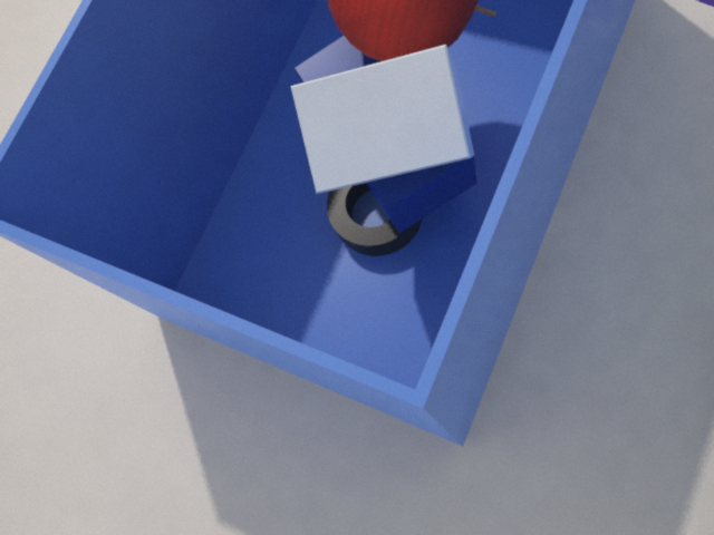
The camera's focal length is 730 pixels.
For point <25, 153> versus point <170, 291>, the deeper object is point <25, 153>.
The estimated depth of the box at <383, 119> from the camera is 11.4 inches.
Between the box at <383, 119> and point <170, 291>, the distance is 4.2 inches.
